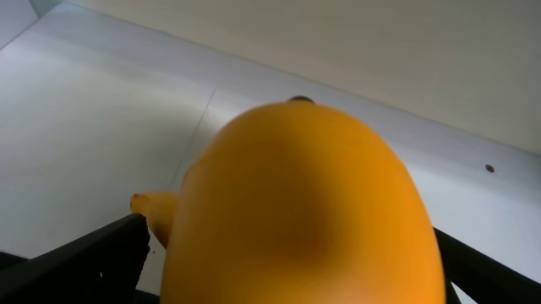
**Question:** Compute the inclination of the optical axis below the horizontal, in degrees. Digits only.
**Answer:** 56

